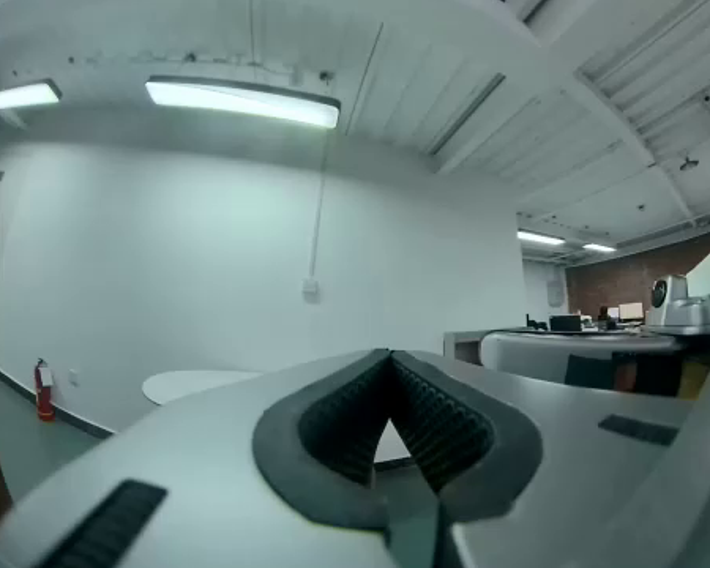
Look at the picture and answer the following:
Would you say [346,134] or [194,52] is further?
[346,134]

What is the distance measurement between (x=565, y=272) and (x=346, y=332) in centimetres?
646.9

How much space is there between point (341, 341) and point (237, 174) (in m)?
1.357

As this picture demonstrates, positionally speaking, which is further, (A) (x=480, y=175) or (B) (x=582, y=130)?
(A) (x=480, y=175)

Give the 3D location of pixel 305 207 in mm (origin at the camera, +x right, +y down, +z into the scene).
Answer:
(-356, -523, 1585)

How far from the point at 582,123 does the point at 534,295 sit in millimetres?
4438

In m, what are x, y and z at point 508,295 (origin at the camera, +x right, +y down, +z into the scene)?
(1.383, 0.156, 1.910)

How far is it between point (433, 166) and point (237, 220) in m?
1.650

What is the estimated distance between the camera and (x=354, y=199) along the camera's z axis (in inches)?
65.45

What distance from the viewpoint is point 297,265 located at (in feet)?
5.102

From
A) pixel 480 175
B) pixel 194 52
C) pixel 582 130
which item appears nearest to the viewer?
pixel 194 52

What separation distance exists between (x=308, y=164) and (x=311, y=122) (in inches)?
18.84

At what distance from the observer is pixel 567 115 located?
1037 mm

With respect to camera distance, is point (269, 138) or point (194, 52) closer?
point (194, 52)

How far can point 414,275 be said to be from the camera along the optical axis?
67.78 inches

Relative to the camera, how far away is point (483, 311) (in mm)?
1833

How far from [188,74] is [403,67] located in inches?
57.12

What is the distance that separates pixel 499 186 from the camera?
78.89 inches

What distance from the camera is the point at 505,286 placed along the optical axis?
1912 mm

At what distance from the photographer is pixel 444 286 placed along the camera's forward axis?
1769mm

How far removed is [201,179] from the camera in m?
1.432

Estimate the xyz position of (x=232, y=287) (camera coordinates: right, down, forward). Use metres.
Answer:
(-0.773, 0.044, 1.460)

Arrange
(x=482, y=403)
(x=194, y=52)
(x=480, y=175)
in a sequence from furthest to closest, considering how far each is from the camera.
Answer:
1. (x=480, y=175)
2. (x=194, y=52)
3. (x=482, y=403)
